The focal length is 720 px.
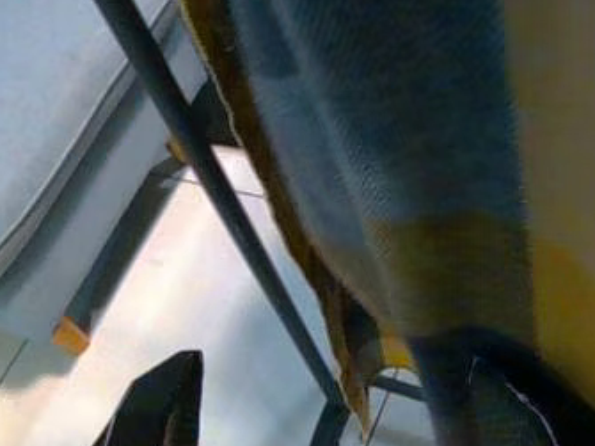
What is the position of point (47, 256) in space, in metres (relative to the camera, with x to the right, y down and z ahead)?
(-0.278, 0.038, 0.799)

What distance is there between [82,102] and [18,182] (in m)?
0.119

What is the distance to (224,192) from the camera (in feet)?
1.562

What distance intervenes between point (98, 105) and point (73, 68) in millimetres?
60

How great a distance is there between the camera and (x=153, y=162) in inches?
36.63

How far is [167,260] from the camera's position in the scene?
1076 mm

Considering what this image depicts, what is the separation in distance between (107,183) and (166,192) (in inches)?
11.41

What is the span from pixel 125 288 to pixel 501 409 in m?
1.020

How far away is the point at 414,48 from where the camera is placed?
0.076 m

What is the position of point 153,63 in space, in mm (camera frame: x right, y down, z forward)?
(-82, -91, 420)

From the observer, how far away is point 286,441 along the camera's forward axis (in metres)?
0.857

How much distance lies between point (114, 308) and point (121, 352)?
0.257 feet

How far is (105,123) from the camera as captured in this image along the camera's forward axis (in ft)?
2.794

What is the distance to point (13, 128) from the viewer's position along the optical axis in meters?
0.819

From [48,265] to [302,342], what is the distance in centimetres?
37.2

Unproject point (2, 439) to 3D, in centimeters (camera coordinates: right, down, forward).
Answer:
(-40.7, 29.9, 97.1)

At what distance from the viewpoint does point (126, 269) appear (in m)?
1.086

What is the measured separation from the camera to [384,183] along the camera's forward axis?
3.48 inches
